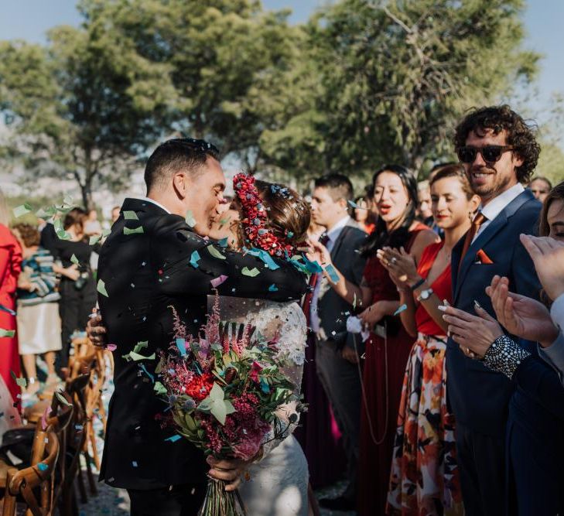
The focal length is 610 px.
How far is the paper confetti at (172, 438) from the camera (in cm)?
223.4
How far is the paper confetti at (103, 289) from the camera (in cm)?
250.8
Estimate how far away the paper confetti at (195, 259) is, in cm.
234.6
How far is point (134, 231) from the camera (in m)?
2.47
